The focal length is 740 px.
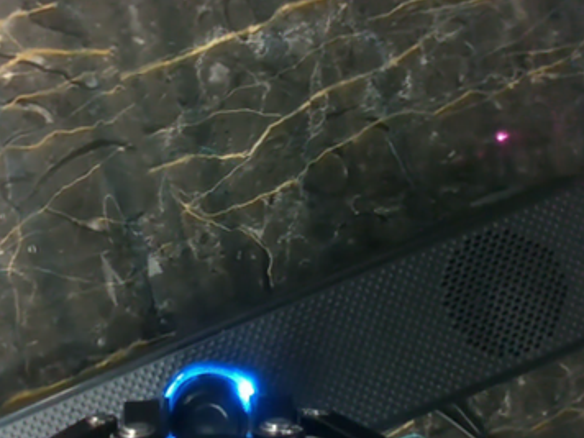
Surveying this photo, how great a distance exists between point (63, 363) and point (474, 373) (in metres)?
0.166

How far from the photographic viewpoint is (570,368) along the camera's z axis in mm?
337

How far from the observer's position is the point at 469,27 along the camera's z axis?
1.029 ft

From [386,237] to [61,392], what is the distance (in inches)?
5.76

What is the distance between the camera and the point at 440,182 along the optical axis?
32.0 cm

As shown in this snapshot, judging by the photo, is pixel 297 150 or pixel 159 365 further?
pixel 297 150

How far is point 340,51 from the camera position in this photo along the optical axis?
12.09 inches

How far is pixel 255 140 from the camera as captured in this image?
30.8cm

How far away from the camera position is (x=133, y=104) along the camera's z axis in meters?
0.300

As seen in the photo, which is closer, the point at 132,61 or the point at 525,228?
the point at 525,228

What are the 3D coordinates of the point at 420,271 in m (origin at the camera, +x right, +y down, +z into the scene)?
(0.045, 0.018, 0.265)

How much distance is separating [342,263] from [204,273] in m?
0.059

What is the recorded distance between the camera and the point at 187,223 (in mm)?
309

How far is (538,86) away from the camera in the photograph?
0.320m

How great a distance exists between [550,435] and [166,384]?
179 millimetres

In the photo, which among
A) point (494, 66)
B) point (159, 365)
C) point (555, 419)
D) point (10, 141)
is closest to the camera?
point (159, 365)

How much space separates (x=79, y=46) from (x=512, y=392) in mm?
236

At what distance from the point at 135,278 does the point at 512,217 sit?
15.1cm

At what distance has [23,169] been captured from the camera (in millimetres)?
297

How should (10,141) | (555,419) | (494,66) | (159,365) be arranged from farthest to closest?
(555,419) > (494,66) > (10,141) > (159,365)

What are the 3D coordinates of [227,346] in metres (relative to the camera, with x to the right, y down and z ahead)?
(-0.023, 0.045, 0.262)

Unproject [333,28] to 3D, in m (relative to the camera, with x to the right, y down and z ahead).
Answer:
(0.017, -0.078, 0.306)

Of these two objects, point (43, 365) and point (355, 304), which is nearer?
point (355, 304)
